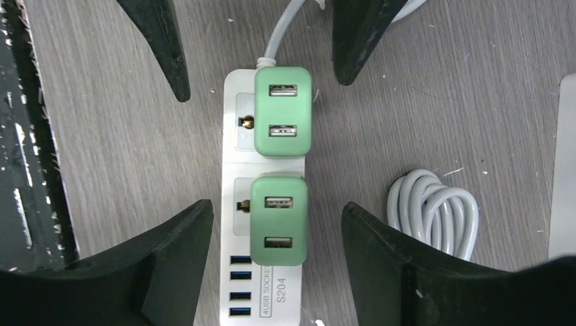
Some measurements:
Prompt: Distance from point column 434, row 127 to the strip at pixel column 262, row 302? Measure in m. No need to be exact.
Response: 0.17 m

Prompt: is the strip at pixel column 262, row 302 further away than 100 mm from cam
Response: yes

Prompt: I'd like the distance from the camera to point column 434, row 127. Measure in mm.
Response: 230 mm

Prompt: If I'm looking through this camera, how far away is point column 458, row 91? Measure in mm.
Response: 232 mm

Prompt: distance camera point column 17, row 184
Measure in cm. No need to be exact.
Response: 20 cm

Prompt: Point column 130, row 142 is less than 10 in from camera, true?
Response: yes

